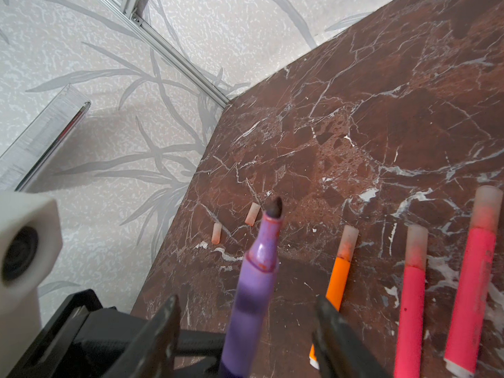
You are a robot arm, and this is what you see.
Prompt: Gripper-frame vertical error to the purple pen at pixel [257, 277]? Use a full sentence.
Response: In the end effector frame, the vertical misalignment between the approach axis and the purple pen at pixel [257, 277] is 1.2cm up.

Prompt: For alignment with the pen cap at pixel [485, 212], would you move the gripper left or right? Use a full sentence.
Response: In this image, the pen cap at pixel [485, 212] sits on the gripper's right.

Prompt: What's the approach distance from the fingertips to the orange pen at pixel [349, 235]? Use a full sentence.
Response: To be level with the orange pen at pixel [349, 235], the gripper must still advance 13.7cm.

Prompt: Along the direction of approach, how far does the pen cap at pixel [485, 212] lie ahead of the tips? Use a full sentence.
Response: Looking down the gripper's axis, the fingertips are behind the pen cap at pixel [485, 212] by 8.7cm.

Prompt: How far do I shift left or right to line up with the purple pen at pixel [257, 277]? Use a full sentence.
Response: The off-center distance of the purple pen at pixel [257, 277] from the gripper centerline is 0.7cm right.

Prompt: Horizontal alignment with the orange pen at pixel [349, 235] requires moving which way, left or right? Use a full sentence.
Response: Relative to the gripper, the orange pen at pixel [349, 235] is on the right.

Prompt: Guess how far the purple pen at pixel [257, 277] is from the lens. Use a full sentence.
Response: In this image, the depth of the purple pen at pixel [257, 277] is roughly 9.1cm.

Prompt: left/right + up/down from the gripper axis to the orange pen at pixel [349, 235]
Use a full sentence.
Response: To line the gripper up with the orange pen at pixel [349, 235] in its own frame, it should move 12.0cm right and 8.7cm down.

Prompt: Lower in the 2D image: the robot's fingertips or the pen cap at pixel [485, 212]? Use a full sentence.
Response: In the 2D image, the robot's fingertips appear lower than the pen cap at pixel [485, 212].

